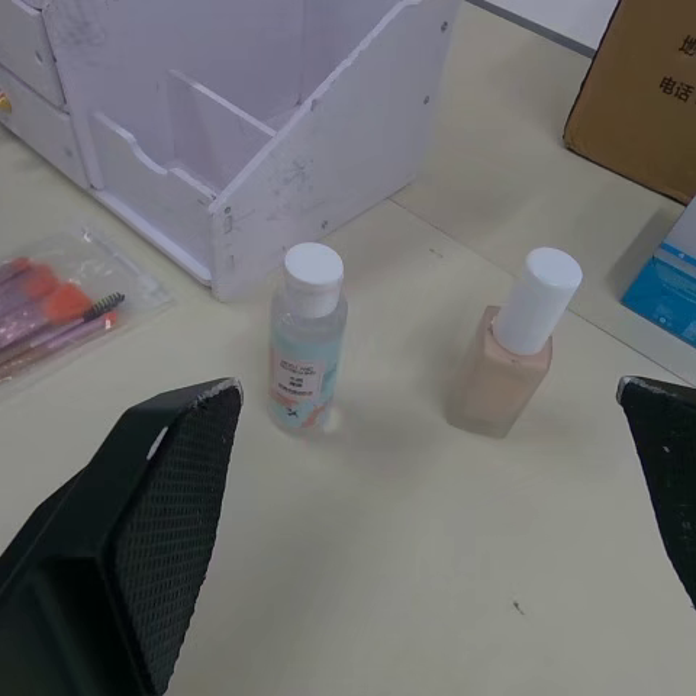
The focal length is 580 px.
If the image were flipped top to bottom before planning, on which side, right or left, would the white cap seen at [548, 283] appear?
A) left B) right
B
If this image were displayed mirrored, would the white cap seen at [548, 283] show up on the right or left half?
A) right B) left
B
